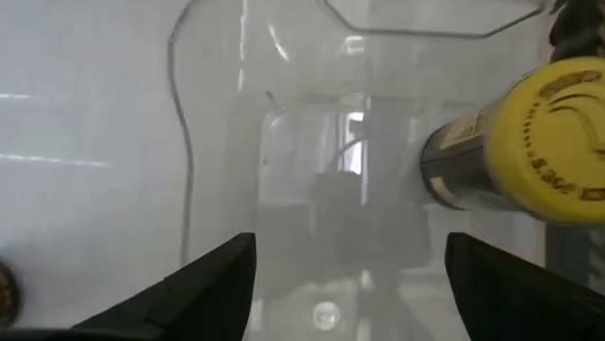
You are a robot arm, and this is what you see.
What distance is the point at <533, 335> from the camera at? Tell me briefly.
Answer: 6.7 centimetres.
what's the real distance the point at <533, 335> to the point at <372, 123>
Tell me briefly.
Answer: About 16.9 centimetres apart.
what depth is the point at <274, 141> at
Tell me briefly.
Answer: 22.9 centimetres.
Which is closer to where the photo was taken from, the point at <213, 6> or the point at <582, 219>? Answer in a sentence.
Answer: That would be the point at <582, 219>.
